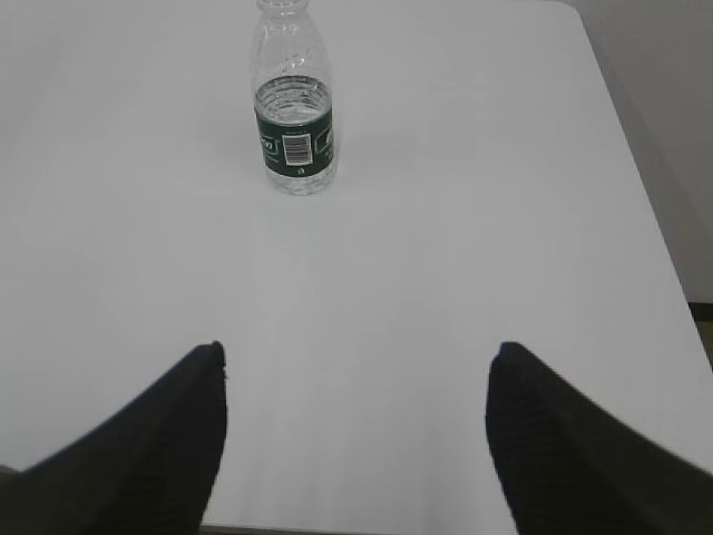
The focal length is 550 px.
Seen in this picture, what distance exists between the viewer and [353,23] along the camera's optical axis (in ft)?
2.052

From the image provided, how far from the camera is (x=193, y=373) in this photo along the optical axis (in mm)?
101

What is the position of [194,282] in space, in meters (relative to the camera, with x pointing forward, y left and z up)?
(0.406, 0.122, -0.026)

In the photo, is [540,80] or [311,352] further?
[540,80]

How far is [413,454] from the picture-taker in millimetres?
333

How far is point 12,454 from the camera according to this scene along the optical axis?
12.93 inches

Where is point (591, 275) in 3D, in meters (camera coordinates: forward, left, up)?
(0.416, -0.176, -0.021)

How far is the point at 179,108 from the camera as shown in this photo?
0.527 meters

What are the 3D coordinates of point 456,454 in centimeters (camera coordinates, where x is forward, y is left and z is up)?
(33.4, -5.9, -12.6)

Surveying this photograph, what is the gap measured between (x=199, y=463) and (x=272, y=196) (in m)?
0.374

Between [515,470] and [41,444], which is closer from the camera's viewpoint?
[515,470]

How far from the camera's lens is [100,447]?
0.079 m

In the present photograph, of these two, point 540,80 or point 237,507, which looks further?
point 540,80

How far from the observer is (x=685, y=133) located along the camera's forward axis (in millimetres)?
740

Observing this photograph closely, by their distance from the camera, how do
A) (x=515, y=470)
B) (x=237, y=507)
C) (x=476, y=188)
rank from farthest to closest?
(x=476, y=188)
(x=237, y=507)
(x=515, y=470)

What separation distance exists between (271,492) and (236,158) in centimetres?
28.4

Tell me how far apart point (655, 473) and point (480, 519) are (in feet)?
0.890

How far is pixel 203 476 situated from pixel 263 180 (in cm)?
39.0

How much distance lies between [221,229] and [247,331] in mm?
98

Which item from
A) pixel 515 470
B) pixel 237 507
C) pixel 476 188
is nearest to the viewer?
pixel 515 470

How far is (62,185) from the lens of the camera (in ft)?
1.519

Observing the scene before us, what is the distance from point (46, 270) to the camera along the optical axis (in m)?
0.410

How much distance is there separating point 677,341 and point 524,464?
34.5cm
